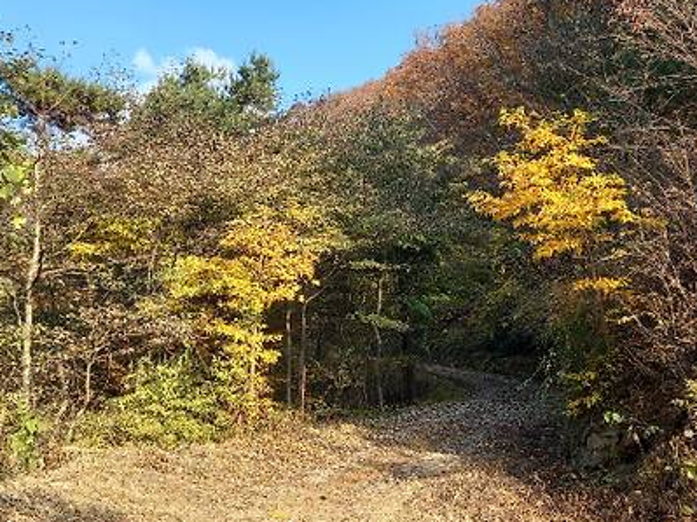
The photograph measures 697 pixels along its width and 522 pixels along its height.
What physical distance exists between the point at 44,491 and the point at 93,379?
18.3 feet

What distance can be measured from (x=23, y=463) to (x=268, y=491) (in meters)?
3.59

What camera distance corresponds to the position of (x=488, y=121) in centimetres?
2870

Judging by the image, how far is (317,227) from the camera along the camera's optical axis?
17.9 meters

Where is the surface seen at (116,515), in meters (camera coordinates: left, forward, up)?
(2.81, 9.05, -3.07)

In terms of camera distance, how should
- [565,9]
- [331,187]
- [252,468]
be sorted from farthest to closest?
[565,9] → [331,187] → [252,468]

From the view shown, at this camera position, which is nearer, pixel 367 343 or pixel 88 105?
pixel 88 105

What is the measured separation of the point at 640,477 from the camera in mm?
8932

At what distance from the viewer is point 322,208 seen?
58.3 ft

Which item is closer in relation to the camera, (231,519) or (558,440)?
(231,519)

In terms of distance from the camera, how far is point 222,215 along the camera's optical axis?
16.3 metres

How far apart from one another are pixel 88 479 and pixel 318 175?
34.8ft

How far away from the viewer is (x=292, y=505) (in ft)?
34.0

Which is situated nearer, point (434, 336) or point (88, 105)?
point (88, 105)

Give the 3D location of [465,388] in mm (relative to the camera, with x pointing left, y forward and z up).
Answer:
(-3849, 23887, -4154)

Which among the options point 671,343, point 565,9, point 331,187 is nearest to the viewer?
point 671,343

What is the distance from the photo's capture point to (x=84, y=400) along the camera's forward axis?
546 inches

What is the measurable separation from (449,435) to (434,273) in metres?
6.53

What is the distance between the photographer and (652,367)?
972 centimetres

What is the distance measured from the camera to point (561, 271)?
12582 millimetres

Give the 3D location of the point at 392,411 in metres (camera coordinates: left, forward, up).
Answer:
(-1.27, 21.13, -4.31)

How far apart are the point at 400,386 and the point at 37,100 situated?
13.9 m

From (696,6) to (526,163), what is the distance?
124 inches
